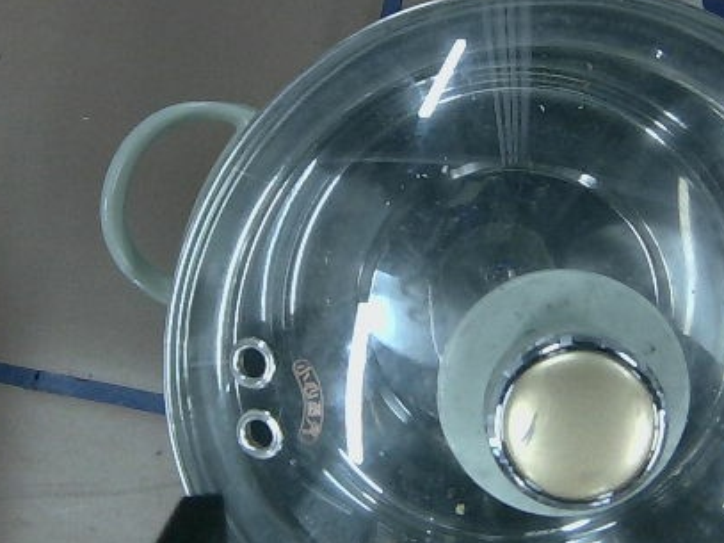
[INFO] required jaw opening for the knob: 3.9 cm
